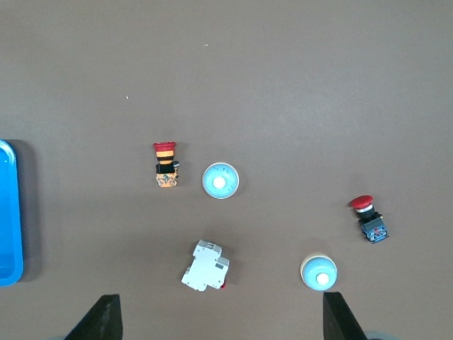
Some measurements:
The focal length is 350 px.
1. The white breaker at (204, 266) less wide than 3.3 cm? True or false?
false
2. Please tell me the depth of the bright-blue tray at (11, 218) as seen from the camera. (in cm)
59.9 cm
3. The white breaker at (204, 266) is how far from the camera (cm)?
59.3 cm
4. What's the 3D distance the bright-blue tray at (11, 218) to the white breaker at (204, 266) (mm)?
350 mm
